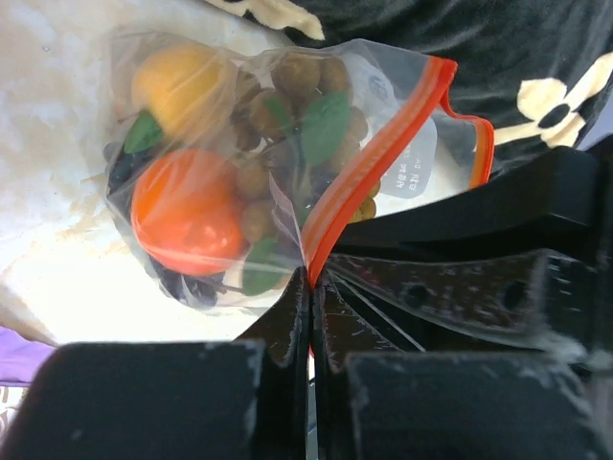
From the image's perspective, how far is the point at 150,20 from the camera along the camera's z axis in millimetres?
291

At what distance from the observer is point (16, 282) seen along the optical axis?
271 millimetres

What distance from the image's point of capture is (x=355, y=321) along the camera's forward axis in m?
0.093

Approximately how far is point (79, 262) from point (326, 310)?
0.883 feet

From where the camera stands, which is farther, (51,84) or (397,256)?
(51,84)

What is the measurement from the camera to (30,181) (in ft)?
0.867

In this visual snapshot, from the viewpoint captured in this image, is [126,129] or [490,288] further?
[126,129]

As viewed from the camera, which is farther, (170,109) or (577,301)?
(170,109)

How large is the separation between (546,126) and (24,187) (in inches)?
19.99

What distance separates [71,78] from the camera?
10.54 inches

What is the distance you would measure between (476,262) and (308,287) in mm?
52

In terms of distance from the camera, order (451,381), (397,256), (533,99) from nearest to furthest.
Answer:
(451,381) → (397,256) → (533,99)

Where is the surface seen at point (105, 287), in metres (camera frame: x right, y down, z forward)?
(-0.171, 0.048, 0.308)

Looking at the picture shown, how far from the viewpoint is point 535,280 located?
3.16 inches

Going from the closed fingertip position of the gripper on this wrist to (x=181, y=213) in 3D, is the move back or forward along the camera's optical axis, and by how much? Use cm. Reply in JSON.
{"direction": "forward", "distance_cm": 6.1}

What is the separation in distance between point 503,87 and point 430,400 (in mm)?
415

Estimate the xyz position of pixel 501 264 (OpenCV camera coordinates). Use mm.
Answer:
(47, 8, 92)

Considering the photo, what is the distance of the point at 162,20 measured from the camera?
296 mm

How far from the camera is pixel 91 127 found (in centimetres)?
28.1

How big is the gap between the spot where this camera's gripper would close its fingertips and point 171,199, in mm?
107

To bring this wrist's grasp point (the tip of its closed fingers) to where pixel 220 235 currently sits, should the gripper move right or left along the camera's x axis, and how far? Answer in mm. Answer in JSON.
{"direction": "left", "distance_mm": 53}

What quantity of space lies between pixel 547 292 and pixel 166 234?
0.190 meters

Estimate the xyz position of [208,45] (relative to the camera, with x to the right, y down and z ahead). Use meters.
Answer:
(-0.089, -0.159, 0.319)

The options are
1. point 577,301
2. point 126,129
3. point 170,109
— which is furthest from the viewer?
point 126,129

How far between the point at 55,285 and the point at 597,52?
533mm

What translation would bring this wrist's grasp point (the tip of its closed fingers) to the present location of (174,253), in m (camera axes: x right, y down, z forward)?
(-0.081, -0.006, 0.070)

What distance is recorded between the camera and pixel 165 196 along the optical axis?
0.211 m
